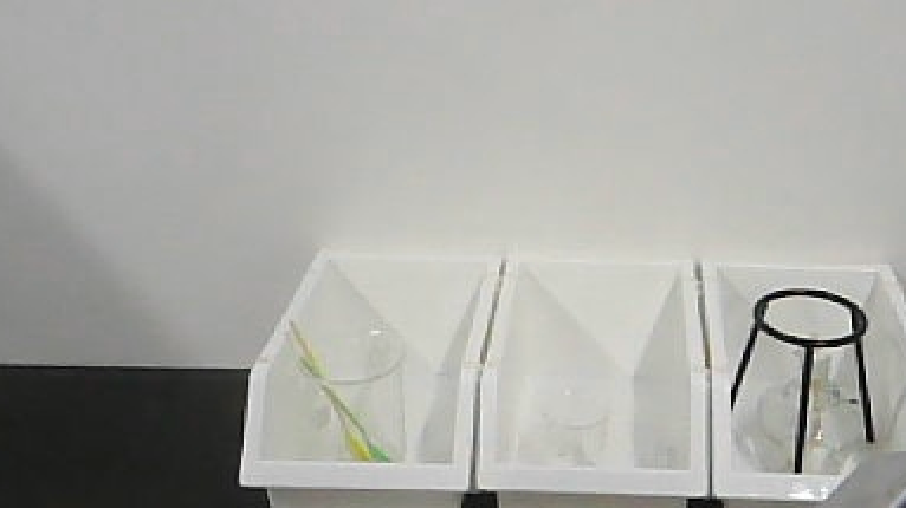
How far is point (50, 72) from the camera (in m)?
0.92
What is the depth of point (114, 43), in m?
0.91
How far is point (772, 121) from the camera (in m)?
0.90
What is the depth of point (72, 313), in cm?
100.5
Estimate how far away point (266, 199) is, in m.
0.94
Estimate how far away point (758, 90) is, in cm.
89.2
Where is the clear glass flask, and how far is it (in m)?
(833, 412), 0.861 m
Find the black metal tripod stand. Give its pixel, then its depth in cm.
(838, 336), 94.7 cm
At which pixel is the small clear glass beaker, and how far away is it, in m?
(576, 419), 0.927 m
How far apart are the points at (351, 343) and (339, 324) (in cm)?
1.9
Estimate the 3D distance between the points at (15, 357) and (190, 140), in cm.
27.3
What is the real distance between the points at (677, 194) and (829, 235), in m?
0.13
